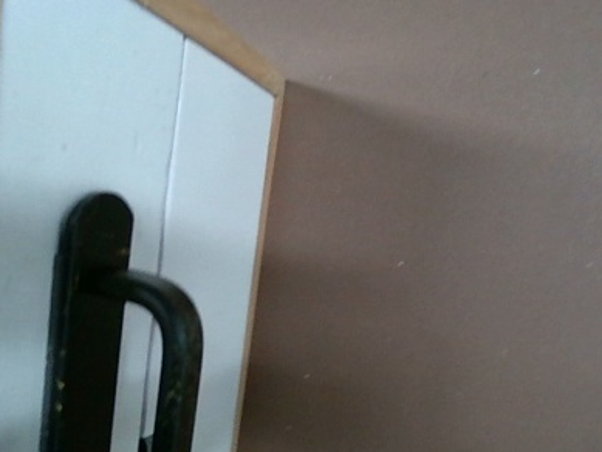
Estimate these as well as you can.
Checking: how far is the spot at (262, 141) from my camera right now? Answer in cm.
29.1

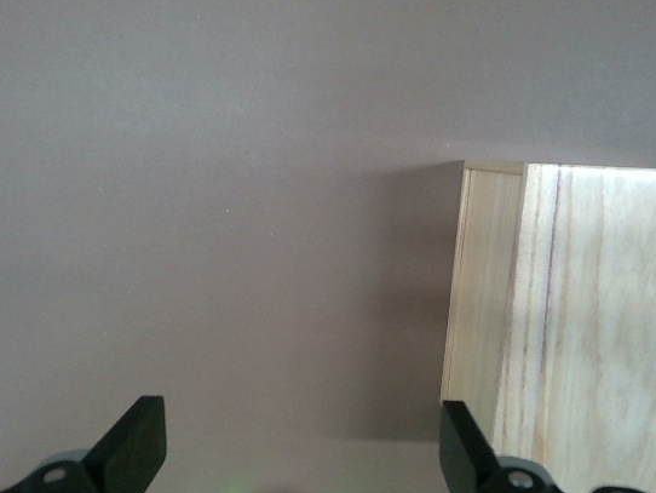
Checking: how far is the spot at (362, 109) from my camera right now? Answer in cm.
59.3

